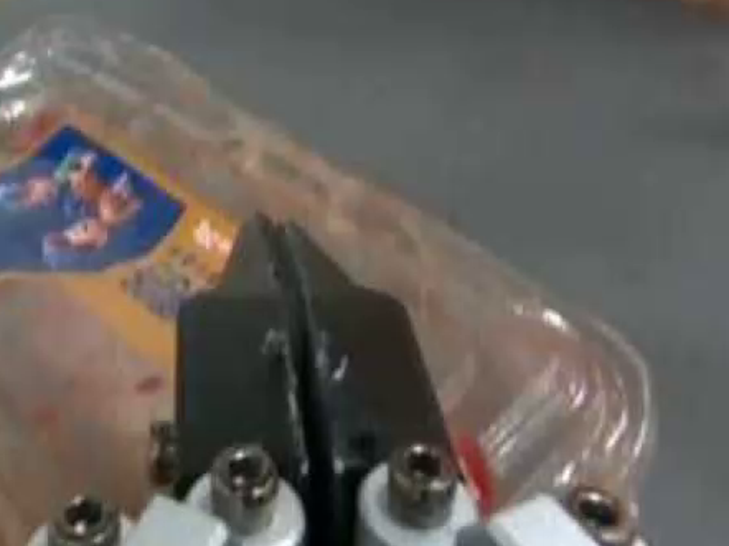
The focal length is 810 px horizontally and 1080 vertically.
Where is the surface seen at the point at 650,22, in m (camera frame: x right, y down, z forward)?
(0.111, -0.075, 0.348)

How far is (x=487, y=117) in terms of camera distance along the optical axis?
11.48 inches

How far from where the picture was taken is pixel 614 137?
0.28 metres

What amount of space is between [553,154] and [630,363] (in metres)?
0.09

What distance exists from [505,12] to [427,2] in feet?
0.11

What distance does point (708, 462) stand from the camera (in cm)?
18.5

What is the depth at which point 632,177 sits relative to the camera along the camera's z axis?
264mm

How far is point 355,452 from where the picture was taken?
10.3 centimetres

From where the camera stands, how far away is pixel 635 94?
302 millimetres

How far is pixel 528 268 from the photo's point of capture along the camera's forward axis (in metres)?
0.23

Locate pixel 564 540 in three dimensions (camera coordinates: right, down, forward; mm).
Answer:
(19, 20, 85)

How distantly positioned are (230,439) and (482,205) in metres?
0.16

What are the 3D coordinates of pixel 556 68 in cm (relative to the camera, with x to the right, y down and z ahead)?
(6.9, -5.7, 31.8)

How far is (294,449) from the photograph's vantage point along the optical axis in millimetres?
100

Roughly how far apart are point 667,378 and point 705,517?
33mm

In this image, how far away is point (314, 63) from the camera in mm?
326

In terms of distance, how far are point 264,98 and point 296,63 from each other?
2.8cm
